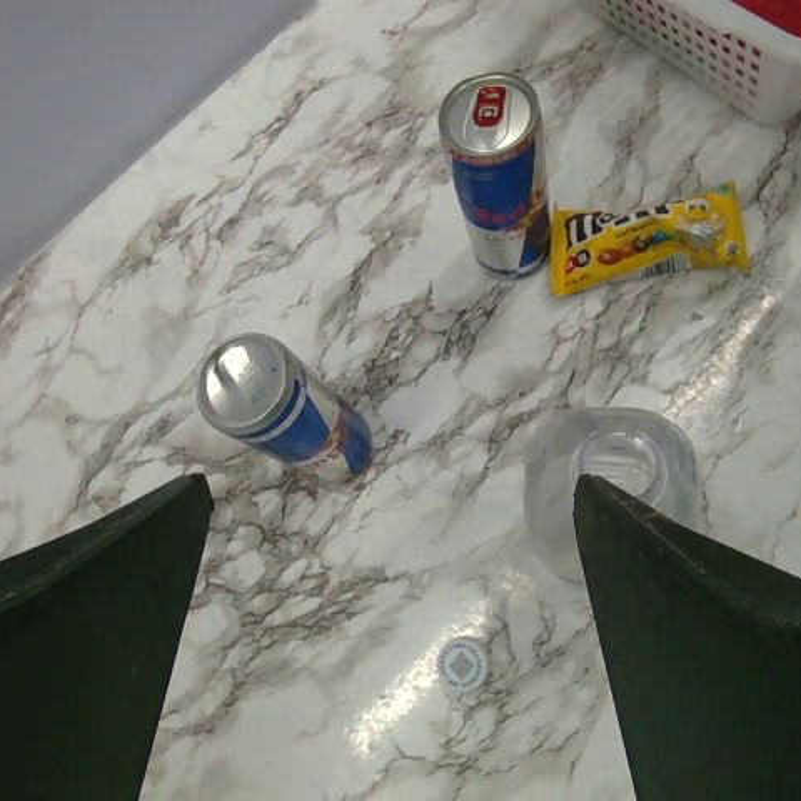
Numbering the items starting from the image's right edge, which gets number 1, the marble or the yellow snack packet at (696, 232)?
the yellow snack packet

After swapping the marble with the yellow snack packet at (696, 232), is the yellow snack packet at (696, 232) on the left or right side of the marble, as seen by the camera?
left

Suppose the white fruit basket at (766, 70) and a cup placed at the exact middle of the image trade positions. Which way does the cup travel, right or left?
right

